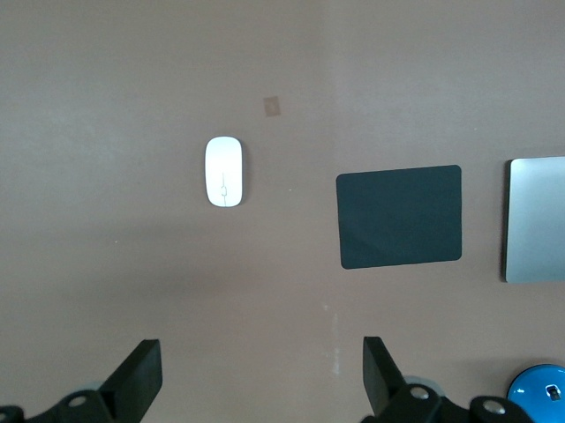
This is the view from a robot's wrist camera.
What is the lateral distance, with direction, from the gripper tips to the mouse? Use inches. 3.4 inches to the left
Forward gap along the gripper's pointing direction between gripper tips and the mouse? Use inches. 15.4 inches
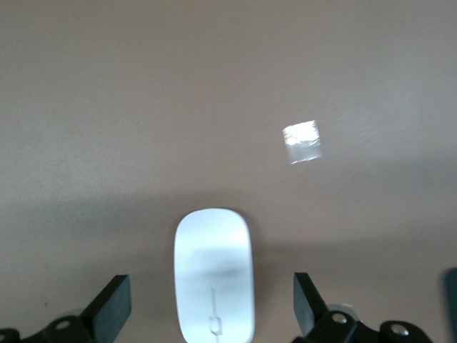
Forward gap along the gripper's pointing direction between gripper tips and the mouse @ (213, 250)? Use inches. 2.1 inches
